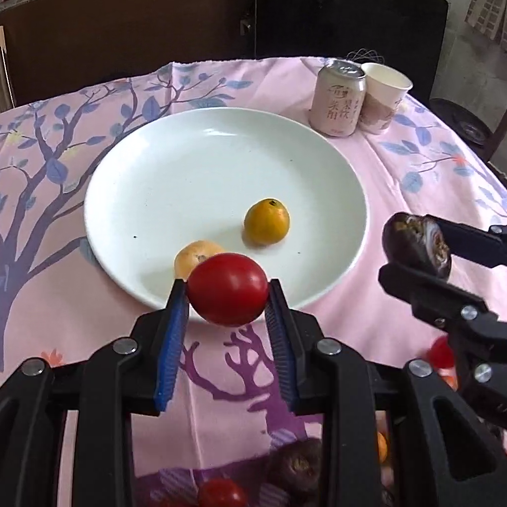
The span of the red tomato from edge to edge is 3.0 cm.
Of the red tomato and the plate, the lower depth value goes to the red tomato.
